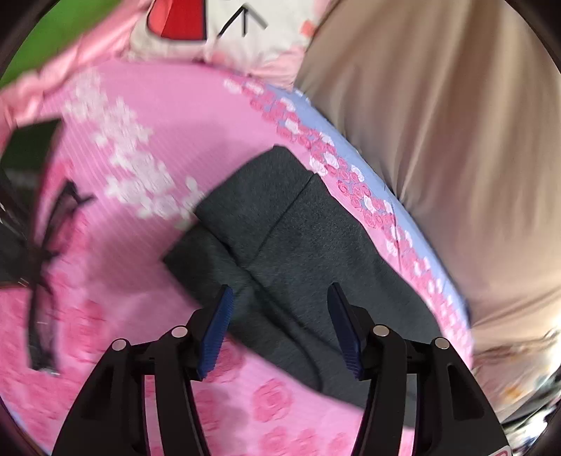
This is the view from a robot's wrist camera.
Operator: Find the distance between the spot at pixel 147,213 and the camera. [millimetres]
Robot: Roughly 139 millimetres.
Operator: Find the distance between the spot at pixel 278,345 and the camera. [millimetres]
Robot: Roughly 152 millimetres.
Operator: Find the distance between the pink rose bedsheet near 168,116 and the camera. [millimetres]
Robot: Roughly 187 millimetres.
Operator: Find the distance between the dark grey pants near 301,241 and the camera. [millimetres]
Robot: Roughly 183 millimetres.
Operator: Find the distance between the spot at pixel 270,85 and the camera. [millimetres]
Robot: Roughly 364 millimetres.
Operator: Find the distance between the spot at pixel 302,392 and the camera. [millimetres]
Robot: Roughly 149 millimetres.
